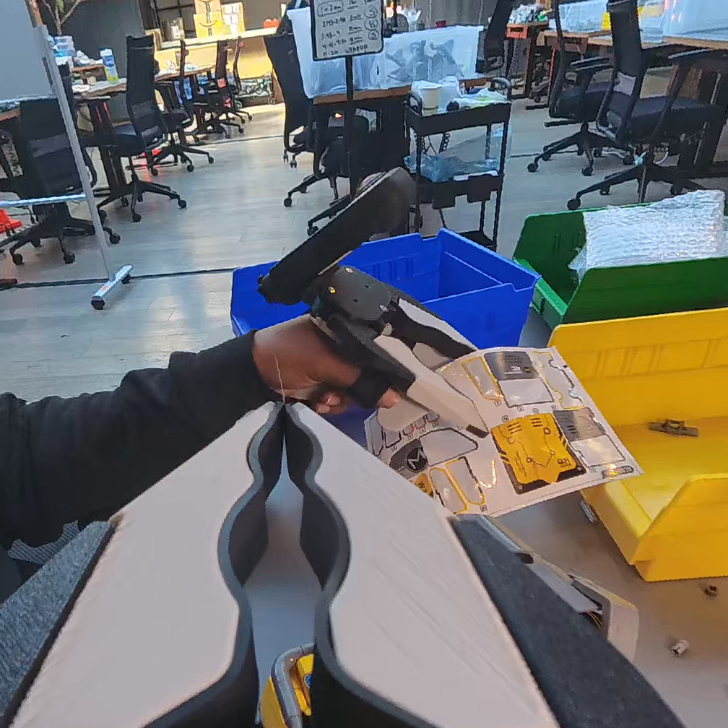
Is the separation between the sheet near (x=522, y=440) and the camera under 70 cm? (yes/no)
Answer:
yes
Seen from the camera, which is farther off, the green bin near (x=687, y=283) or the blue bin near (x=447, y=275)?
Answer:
the blue bin
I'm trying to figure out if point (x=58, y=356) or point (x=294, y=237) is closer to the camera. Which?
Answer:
point (x=58, y=356)
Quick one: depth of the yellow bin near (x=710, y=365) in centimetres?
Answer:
roughly 55.8 cm
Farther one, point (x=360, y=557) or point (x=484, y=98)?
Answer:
point (x=484, y=98)
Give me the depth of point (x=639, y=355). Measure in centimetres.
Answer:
roughly 54.7 cm
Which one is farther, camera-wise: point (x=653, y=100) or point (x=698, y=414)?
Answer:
point (x=653, y=100)
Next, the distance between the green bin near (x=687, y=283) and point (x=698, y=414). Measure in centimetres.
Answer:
roughly 15.6 cm
